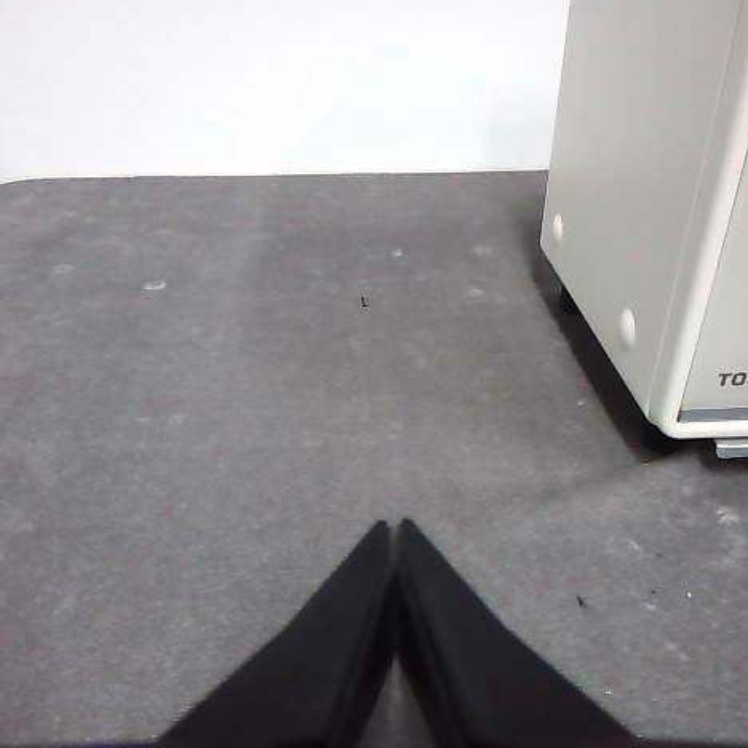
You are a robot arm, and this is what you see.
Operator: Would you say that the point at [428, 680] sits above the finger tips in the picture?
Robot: no
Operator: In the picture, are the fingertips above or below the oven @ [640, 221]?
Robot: below
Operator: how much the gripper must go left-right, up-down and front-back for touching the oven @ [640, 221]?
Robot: 106 mm to the right; 18 mm up; 218 mm forward
